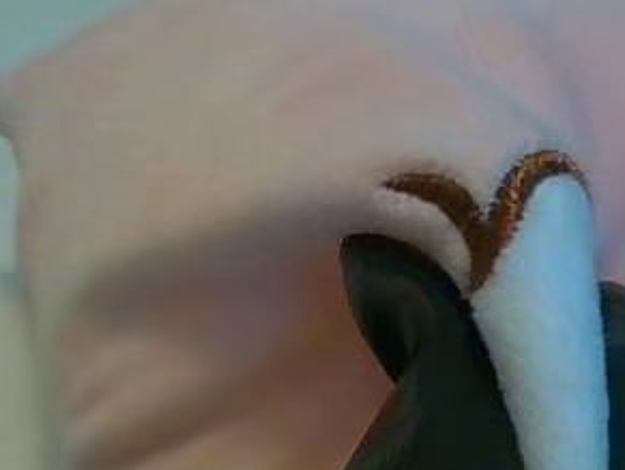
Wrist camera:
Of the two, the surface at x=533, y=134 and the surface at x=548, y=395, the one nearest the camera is the surface at x=548, y=395.
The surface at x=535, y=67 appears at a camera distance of 0.131 metres.
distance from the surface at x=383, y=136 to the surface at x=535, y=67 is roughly 0.048 metres
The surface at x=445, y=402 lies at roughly 0.067 metres from the camera.
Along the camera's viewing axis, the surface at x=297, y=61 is 0.134 metres out.
